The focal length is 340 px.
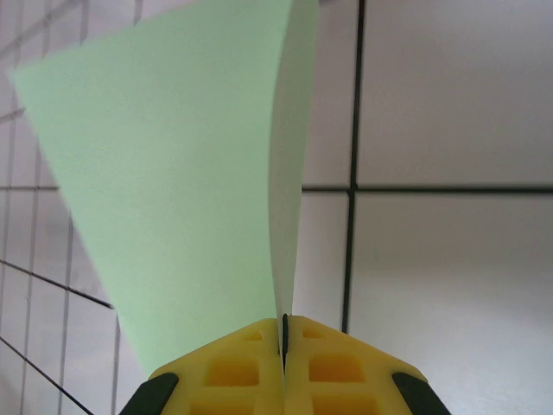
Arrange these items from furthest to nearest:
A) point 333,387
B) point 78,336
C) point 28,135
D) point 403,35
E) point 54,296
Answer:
point 28,135
point 54,296
point 78,336
point 403,35
point 333,387

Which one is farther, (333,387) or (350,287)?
(350,287)

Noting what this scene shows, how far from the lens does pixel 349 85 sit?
164mm

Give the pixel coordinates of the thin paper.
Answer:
[173, 190]

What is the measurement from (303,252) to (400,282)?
1.96 inches

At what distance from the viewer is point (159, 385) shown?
60 millimetres

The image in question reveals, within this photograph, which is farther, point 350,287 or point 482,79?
point 350,287

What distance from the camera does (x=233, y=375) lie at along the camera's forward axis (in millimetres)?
72

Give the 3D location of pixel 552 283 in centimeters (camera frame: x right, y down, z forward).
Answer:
(9.5, 2.5, 11.6)

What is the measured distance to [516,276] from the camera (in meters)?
0.122

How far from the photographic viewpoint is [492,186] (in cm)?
12.7

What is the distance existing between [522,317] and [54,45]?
1.619 ft

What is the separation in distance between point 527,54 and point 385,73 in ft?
0.171

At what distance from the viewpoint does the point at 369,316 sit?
0.154 m

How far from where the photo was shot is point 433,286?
138 millimetres

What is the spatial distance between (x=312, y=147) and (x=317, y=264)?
59mm

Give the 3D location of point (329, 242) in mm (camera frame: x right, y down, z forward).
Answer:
(26, 15, 167)

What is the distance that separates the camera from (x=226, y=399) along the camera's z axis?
57mm
